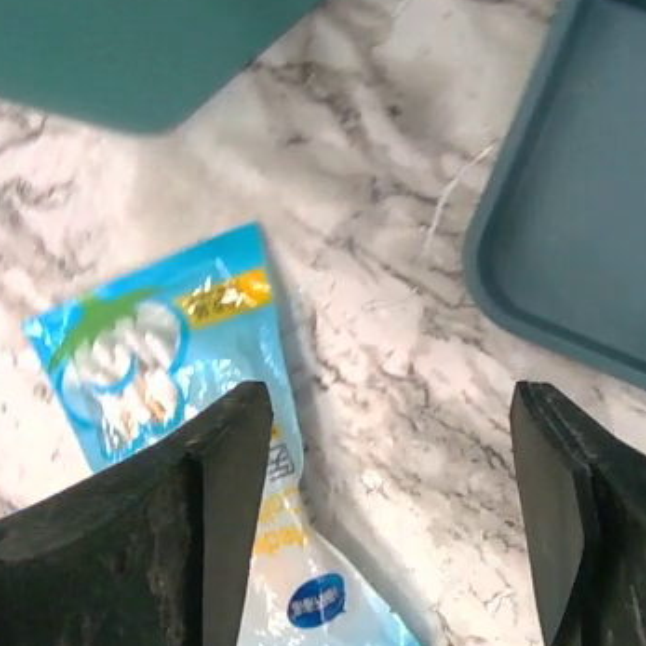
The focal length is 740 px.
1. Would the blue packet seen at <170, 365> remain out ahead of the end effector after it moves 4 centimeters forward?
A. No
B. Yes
B
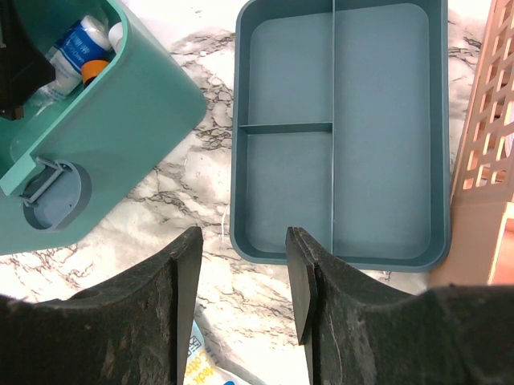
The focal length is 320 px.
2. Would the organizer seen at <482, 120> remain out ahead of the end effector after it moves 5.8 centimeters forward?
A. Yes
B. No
A
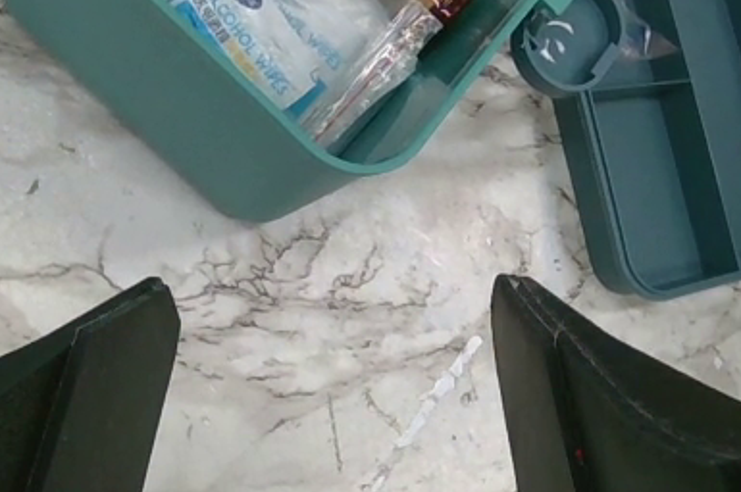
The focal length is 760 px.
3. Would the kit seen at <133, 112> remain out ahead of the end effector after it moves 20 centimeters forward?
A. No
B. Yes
A
